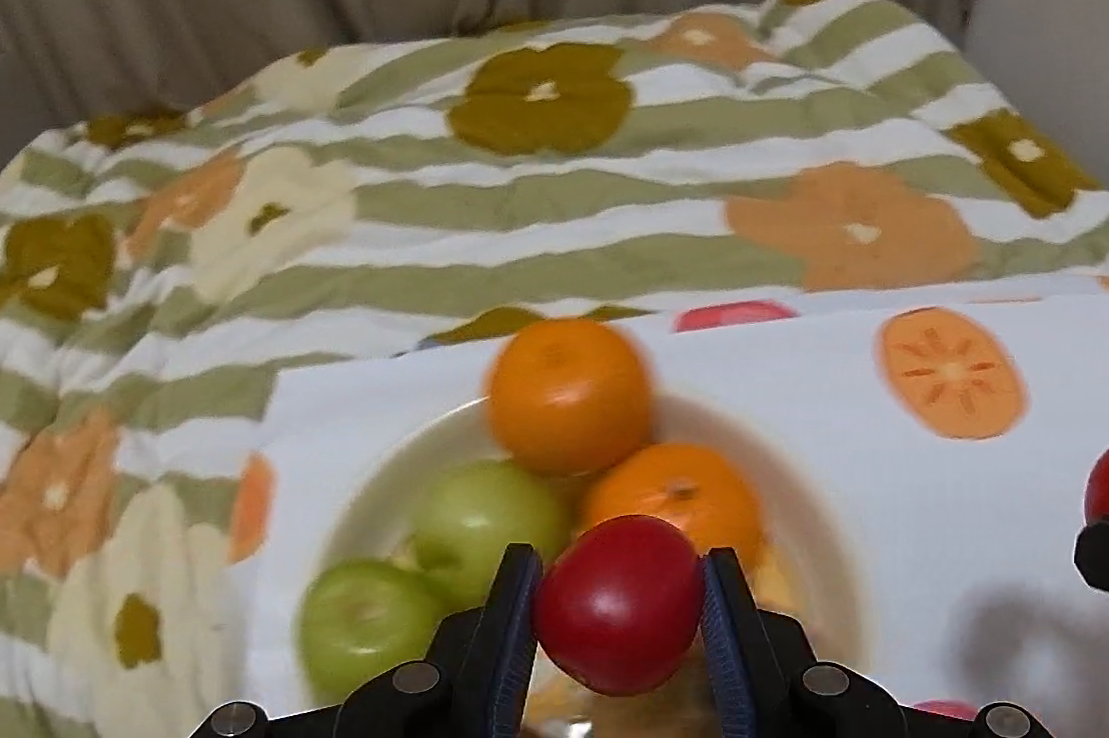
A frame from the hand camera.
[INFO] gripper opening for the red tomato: 29 millimeters
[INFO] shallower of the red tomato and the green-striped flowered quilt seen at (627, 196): the red tomato
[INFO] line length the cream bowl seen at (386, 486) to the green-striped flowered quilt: 513 millimeters
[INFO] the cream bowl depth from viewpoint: 223 millimeters
